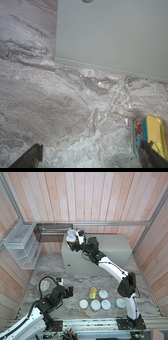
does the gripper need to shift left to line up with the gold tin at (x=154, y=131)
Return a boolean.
false

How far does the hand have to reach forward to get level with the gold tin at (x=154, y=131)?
0.12m

